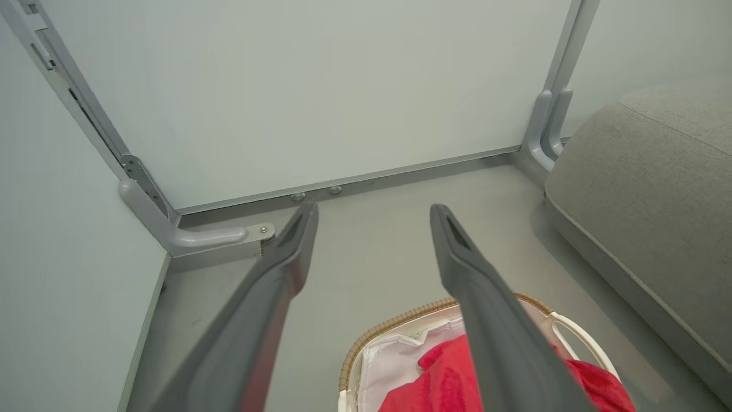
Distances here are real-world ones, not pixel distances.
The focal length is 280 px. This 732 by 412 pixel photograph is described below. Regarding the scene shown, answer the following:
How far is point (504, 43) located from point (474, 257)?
26.85 inches

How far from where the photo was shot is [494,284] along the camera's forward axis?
0.226 feet

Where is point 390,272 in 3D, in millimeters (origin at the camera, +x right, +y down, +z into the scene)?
(48, 164, 588)

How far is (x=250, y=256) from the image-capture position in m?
0.617

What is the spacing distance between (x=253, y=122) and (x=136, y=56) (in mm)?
209

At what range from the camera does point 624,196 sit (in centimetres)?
42.3

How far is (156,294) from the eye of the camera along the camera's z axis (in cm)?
47.7

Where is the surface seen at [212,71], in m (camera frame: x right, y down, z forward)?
(-0.276, -0.219, 0.483)

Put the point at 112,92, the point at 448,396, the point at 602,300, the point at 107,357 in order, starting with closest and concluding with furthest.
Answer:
the point at 448,396
the point at 107,357
the point at 112,92
the point at 602,300

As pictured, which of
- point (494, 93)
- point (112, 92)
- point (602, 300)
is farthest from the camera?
point (494, 93)

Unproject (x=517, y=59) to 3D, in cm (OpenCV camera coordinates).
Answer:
(34.5, -31.2, 62.9)

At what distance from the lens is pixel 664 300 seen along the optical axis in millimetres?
392

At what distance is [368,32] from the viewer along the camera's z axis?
51.3 cm

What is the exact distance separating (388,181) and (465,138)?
0.787ft

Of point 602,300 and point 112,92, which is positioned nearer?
point 112,92

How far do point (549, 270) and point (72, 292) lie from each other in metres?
0.791

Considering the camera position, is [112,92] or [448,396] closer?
[448,396]

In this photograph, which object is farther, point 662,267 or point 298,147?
point 298,147

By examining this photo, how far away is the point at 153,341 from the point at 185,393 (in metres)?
0.619

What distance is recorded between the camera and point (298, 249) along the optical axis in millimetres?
82

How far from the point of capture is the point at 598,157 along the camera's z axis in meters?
0.457

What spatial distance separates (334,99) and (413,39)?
0.194 m

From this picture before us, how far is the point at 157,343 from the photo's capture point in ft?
1.601
